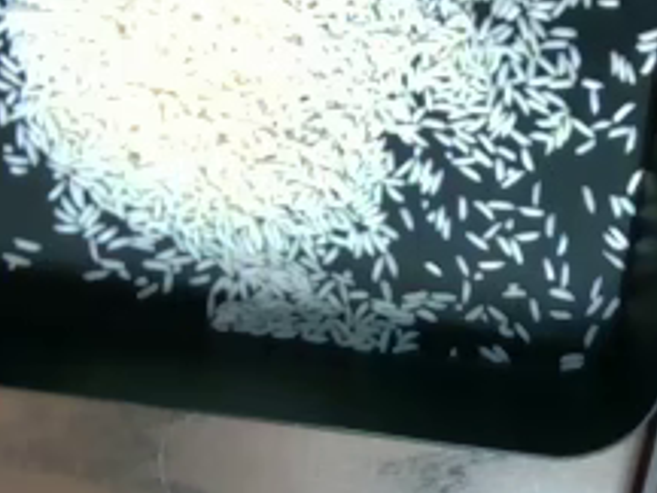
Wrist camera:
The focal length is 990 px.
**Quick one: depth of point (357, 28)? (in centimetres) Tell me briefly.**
Measured from the camera, point (357, 28) is 25.6 cm away.

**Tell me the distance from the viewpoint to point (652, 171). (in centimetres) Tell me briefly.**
The estimated depth of point (652, 171) from the camera is 24.7 cm.

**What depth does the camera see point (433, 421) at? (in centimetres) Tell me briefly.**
Seen from the camera, point (433, 421) lies at a depth of 23.9 cm.

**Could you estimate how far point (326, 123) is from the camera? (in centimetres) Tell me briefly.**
Relative to the camera, point (326, 123) sits at a depth of 26.2 cm.

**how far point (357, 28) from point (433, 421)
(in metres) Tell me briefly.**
In the real scene, point (357, 28) and point (433, 421) are separated by 0.100 m, point to point.

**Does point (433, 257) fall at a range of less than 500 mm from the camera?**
Yes.

